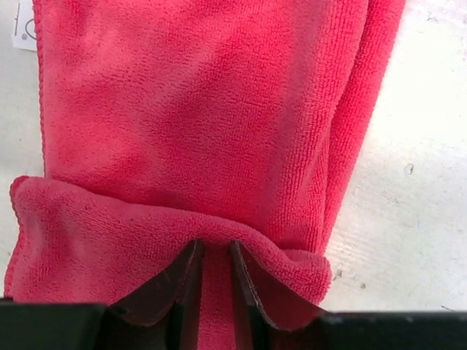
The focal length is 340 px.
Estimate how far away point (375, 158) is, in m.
0.164
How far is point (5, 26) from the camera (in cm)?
16.5
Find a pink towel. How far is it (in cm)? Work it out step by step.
Position in the image: (204, 115)
Opposite edges: (43, 152), (344, 187)
Size in the image = √((344 - 43)² + (187 - 152)²) = 303 px
Physical size ≈ 14.7 cm
Depth = focal length × physical size / size in the image = 340 × 14.7 / 303 = 16.5 cm
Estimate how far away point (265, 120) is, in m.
0.147
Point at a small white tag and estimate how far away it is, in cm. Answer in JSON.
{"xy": [23, 35], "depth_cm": 16.5}
